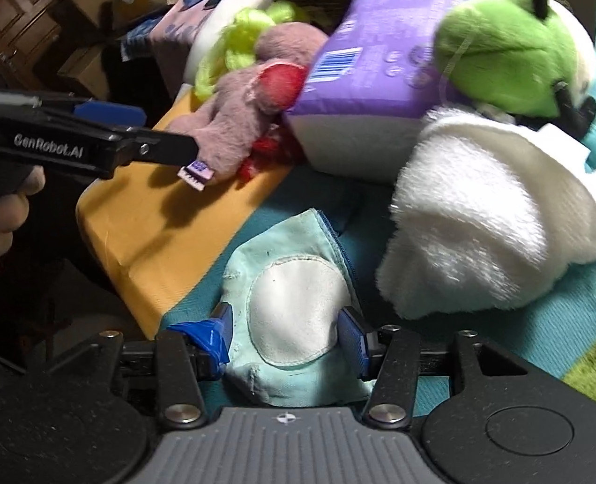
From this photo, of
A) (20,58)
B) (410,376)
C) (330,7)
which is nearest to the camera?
(410,376)

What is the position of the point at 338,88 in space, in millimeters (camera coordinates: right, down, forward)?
(21, -78, 166)

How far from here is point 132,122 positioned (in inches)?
9.20

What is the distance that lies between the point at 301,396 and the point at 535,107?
0.157 m

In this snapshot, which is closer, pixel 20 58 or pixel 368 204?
pixel 368 204

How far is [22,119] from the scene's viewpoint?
103 millimetres

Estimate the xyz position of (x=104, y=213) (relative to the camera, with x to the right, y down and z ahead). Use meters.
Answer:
(-0.181, -0.025, 0.293)

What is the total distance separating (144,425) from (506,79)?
0.518 feet

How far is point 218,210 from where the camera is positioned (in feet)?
0.788

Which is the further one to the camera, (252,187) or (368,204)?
(252,187)

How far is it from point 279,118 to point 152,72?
2.964ft

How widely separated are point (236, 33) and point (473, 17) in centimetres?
22.0

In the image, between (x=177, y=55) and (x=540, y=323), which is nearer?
(x=540, y=323)

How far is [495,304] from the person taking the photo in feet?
0.389

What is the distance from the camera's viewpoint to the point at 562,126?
4.69 inches

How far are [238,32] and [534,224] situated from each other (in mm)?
274

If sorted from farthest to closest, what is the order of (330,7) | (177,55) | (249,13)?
(177,55), (330,7), (249,13)

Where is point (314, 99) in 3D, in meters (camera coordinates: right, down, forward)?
(0.009, -0.074, 0.172)

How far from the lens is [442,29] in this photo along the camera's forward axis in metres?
0.122

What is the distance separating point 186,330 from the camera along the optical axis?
100mm

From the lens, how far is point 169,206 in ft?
0.855

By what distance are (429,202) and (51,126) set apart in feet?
0.490

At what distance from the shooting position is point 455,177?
11.4 cm
